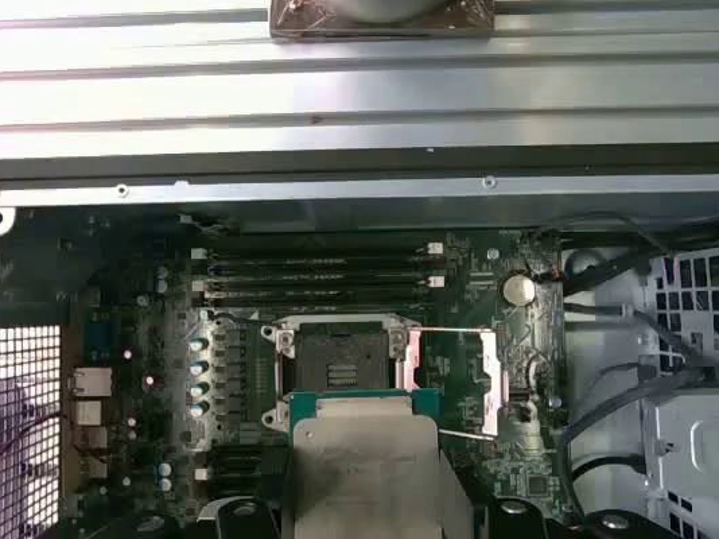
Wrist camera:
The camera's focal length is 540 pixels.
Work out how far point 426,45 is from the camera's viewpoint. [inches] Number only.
15.0
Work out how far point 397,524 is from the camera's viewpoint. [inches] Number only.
6.1
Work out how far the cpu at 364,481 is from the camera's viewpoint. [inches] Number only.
6.2
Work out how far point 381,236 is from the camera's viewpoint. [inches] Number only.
13.6
